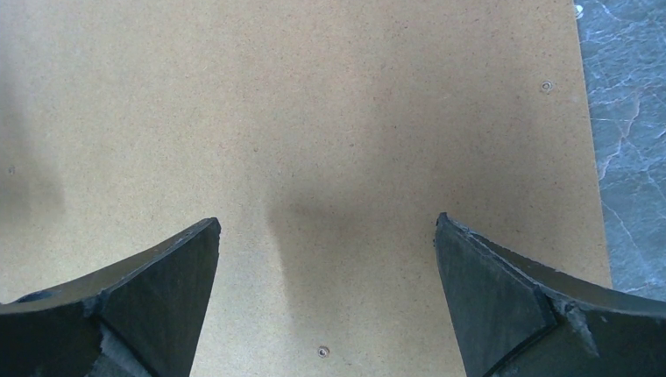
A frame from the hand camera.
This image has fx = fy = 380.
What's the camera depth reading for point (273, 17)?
7.2 inches
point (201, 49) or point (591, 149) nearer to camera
point (591, 149)
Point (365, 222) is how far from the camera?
6.5 inches
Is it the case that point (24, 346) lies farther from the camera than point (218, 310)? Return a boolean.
false
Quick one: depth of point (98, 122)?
7.9 inches
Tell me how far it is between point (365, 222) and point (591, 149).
3.6 inches
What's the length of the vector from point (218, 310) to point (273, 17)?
5.6 inches
